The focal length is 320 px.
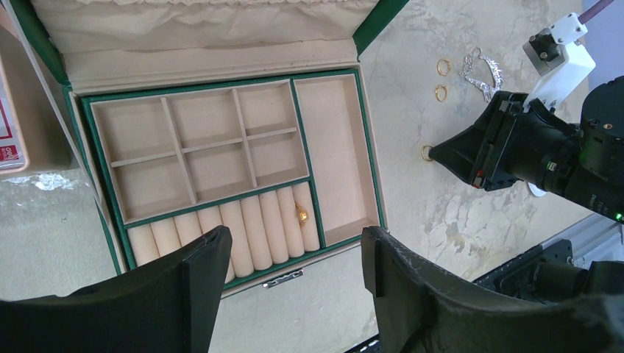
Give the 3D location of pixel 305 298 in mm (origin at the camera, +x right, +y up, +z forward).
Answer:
(-13, -128, 339)

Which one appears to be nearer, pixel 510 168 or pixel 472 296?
pixel 472 296

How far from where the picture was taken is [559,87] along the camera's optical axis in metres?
0.296

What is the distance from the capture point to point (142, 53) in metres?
0.212

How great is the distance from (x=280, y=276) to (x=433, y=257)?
0.244m

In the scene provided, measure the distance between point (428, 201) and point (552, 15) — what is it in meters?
0.408

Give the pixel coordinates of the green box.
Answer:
(335, 147)

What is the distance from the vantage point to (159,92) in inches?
8.68

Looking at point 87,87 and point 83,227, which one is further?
point 83,227

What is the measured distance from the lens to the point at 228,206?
24.6 centimetres

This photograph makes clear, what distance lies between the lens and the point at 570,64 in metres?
0.277

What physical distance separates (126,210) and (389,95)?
0.980 feet

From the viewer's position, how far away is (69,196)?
0.244m

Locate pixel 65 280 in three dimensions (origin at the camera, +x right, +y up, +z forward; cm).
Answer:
(-19.7, -7.9, 24.5)

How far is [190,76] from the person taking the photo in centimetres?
22.7

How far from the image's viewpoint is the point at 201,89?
0.232m

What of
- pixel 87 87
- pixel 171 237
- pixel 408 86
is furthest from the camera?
pixel 408 86

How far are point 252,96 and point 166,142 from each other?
0.075 metres
